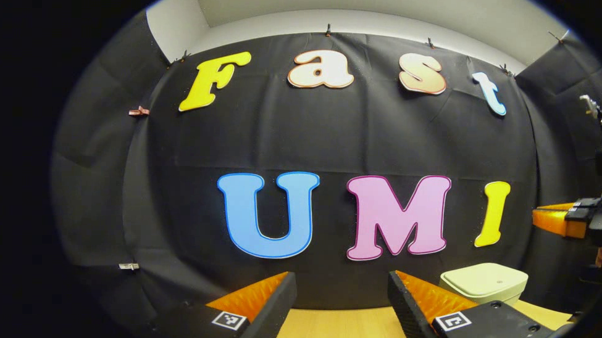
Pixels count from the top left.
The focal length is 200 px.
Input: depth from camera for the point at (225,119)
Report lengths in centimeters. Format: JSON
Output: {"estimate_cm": 66.6}
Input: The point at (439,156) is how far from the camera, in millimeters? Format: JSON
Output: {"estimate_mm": 531}
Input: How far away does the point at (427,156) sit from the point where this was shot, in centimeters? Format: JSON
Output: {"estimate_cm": 54.1}
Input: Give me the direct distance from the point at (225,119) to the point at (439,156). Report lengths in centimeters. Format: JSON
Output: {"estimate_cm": 75.7}
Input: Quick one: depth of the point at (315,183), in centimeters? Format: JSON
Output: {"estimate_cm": 58.3}
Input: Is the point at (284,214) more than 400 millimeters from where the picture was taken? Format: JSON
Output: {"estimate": true}
